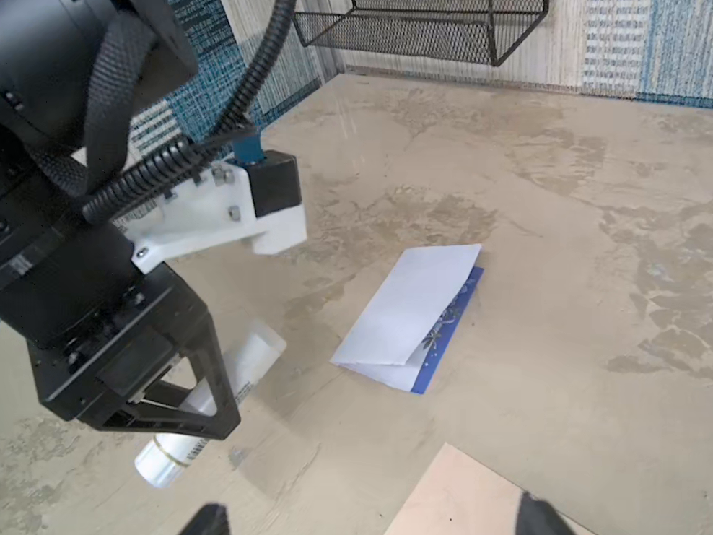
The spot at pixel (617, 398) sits thirty-one centimetres from the camera.
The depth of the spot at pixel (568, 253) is forty-one centimetres.
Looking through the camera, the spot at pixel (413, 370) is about thirty-seven centimetres away.
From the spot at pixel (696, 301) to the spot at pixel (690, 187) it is thirteen centimetres.
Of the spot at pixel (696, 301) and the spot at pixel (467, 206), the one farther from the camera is the spot at pixel (467, 206).
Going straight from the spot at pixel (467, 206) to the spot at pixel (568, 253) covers twelve centimetres.
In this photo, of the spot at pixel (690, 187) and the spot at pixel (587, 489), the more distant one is the spot at pixel (690, 187).
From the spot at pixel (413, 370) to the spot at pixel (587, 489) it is fourteen centimetres.
